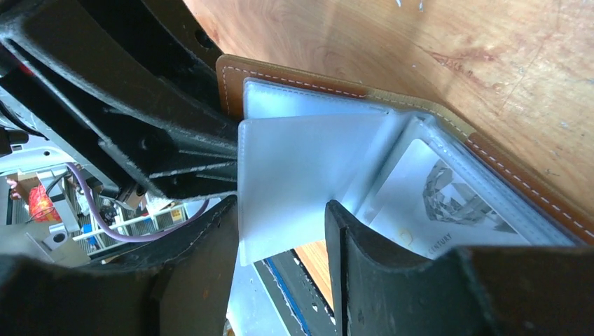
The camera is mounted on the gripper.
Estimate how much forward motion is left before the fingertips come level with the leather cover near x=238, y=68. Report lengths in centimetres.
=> The leather cover near x=238, y=68: 0.7 cm.
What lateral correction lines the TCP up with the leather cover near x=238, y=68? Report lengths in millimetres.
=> 12 mm left or so.
